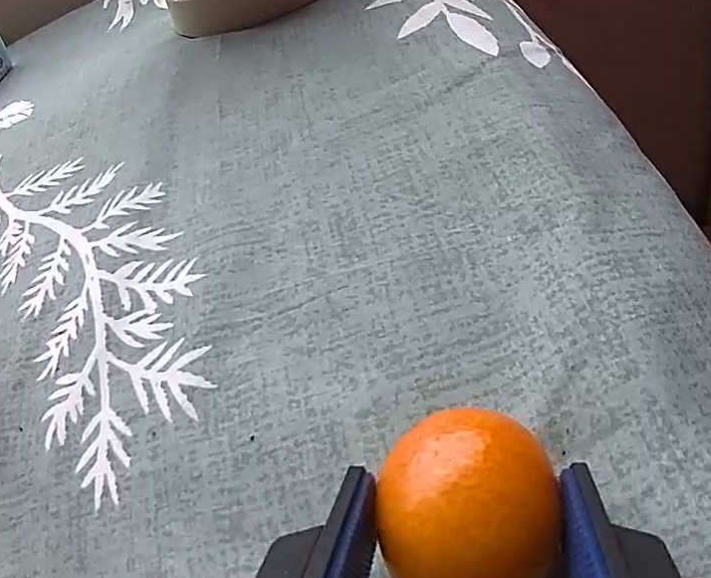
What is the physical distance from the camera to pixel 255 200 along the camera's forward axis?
23.0cm

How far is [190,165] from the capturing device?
26.1cm

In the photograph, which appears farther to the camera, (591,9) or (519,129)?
(591,9)

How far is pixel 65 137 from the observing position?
319mm

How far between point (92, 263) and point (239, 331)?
0.286 feet

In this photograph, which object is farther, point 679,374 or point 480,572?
point 679,374

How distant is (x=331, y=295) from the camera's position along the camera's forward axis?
18.6 centimetres

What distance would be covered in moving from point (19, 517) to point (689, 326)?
0.20m

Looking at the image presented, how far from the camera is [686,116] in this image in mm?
816

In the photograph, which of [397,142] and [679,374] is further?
[397,142]

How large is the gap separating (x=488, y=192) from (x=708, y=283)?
75 mm

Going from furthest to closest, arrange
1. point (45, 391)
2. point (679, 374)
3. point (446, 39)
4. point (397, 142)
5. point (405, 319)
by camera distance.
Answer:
point (446, 39) → point (397, 142) → point (45, 391) → point (405, 319) → point (679, 374)

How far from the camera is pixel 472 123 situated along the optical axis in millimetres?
219

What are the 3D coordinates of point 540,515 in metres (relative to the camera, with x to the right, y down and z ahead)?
(0.031, 0.039, 0.098)

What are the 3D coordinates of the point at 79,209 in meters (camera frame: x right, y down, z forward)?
(-0.131, -0.038, 0.267)

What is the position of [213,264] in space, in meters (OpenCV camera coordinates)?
(-0.050, -0.009, 0.210)

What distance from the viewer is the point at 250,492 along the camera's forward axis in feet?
0.49

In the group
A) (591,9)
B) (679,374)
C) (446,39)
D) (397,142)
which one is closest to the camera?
(679,374)

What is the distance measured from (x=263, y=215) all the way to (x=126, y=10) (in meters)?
0.37

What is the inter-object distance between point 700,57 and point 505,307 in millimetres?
822

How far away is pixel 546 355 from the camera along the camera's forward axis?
147 mm

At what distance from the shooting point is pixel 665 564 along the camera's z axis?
3.04 inches

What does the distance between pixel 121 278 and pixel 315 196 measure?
0.08 metres
